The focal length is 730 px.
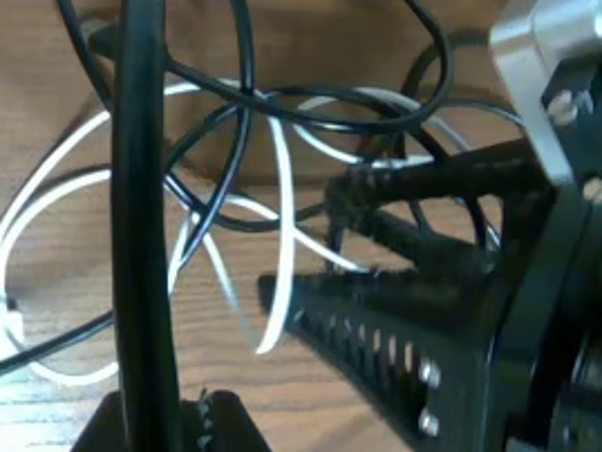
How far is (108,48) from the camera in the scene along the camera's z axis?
10.30 inches

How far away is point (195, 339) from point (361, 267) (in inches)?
3.33

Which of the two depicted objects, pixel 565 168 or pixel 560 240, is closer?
pixel 565 168

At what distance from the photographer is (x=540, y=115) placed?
15.9cm

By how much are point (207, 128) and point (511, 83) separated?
0.148 metres

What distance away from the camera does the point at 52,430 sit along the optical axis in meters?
0.269

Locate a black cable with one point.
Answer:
[139,110]

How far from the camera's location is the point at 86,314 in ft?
0.889

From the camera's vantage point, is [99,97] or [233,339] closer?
[99,97]

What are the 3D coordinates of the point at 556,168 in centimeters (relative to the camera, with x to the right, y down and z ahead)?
(5.3, -1.3, 16.6)

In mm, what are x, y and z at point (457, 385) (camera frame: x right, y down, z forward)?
(35, 37, 180)

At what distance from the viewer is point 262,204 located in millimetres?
308

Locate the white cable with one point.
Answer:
(21, 209)

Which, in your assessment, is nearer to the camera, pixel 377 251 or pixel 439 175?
pixel 439 175

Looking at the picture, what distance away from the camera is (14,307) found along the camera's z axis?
25.5 cm

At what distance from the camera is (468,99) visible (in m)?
0.367

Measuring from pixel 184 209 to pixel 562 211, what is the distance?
5.67 inches

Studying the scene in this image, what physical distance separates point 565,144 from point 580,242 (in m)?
0.036

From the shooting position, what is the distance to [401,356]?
197 millimetres
